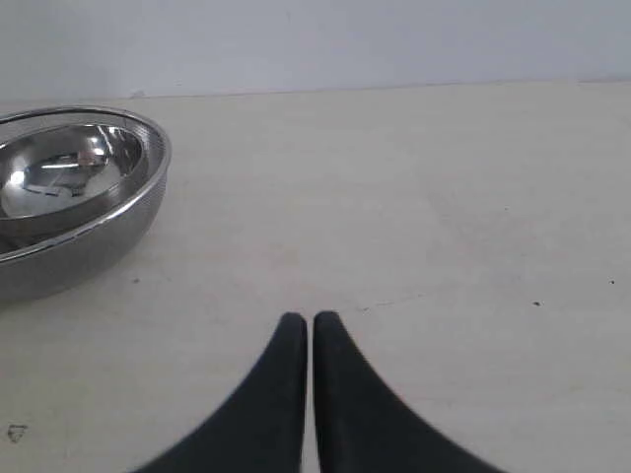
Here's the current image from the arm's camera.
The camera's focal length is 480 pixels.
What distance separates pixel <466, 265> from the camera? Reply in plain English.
That's 14.7 inches.

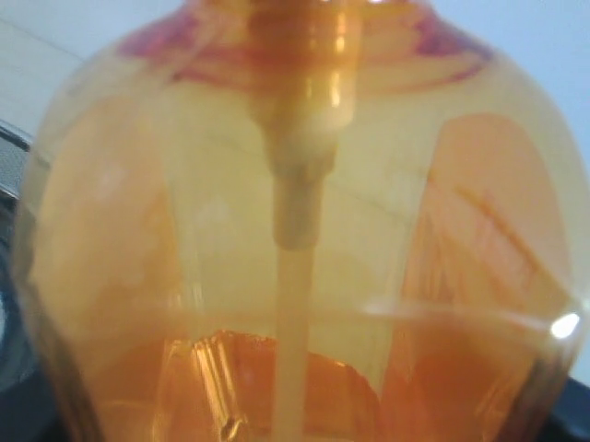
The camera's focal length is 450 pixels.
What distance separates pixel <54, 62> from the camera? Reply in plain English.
That's 15.0 inches.

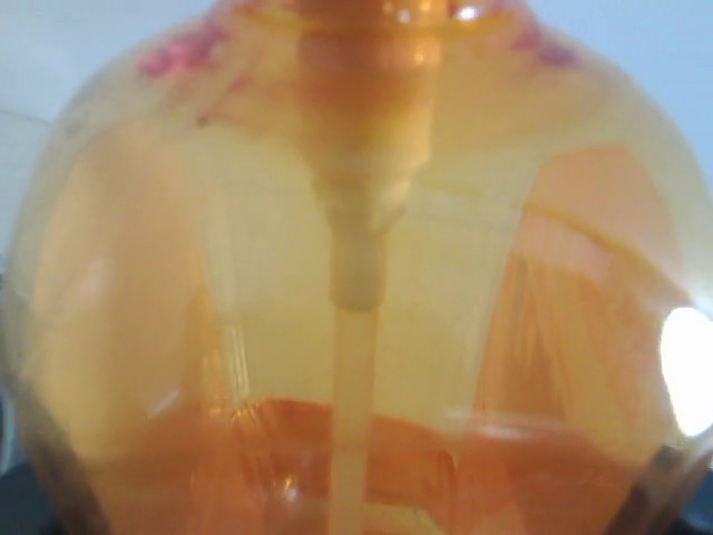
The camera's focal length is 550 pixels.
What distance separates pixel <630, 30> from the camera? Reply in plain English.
That's 13.4 inches.

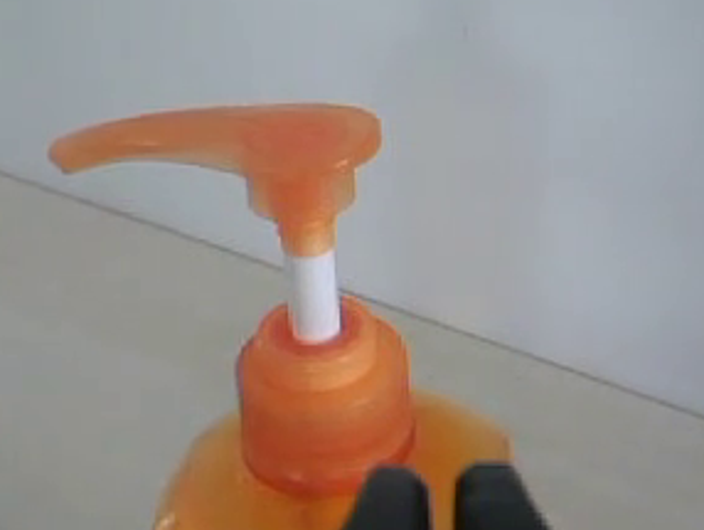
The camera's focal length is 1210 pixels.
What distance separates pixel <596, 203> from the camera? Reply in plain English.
That's 21.9 inches.

